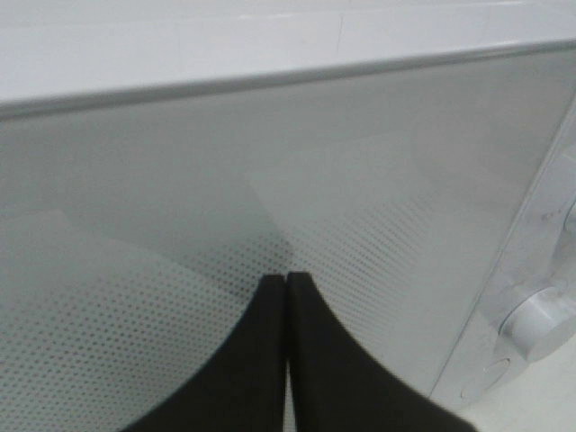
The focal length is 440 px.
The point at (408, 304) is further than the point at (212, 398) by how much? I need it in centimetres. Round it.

11 cm

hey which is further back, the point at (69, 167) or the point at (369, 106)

the point at (369, 106)

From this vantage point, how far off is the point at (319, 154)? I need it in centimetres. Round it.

11 cm

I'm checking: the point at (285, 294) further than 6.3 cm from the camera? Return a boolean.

true

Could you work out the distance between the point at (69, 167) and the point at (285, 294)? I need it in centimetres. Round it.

5 cm

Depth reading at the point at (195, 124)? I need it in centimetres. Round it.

9 cm

